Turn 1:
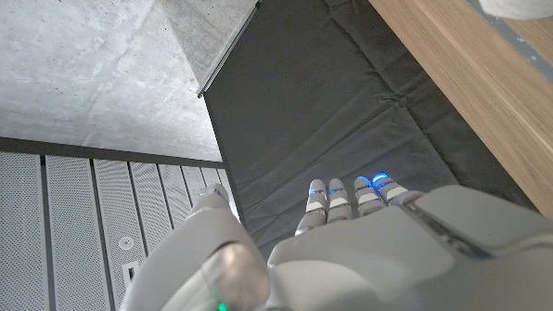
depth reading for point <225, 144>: 1097 millimeters
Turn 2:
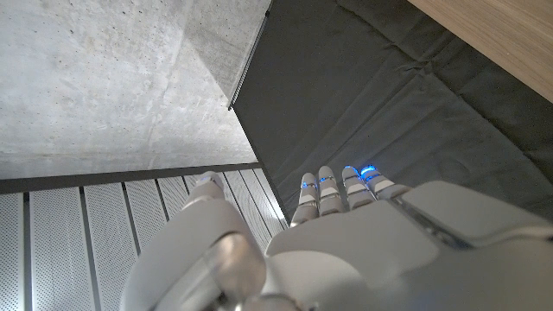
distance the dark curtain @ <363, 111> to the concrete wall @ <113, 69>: 1092 millimeters
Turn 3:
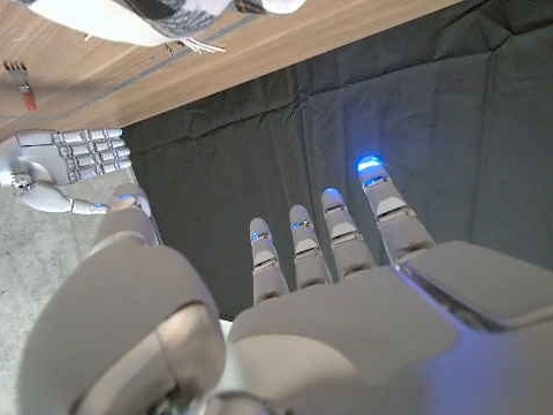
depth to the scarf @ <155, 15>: 156 millimeters
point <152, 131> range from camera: 984 millimeters
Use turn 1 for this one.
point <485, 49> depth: 290 millimeters
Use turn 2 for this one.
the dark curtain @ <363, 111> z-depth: 687 millimeters
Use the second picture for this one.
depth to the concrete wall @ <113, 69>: 871 millimeters
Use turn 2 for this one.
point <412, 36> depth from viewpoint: 567 millimeters
